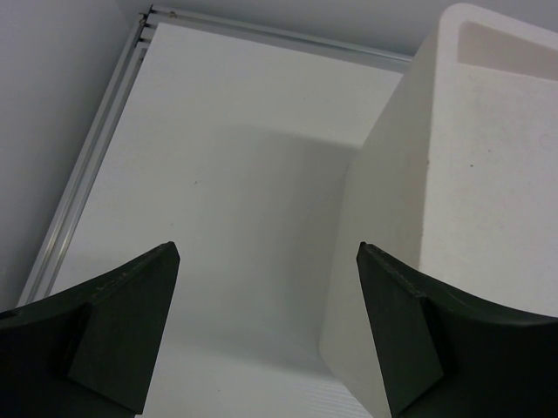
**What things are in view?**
White surface, rails, pale box-like object, gripper fingers

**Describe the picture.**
Two black gripper fingers reach over a plain white surface edged with rails, with a large pale, round-cornered, box-like object on the right.

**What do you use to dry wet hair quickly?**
A hair dryer

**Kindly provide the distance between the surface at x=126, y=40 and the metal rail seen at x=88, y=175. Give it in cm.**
29.6 cm.

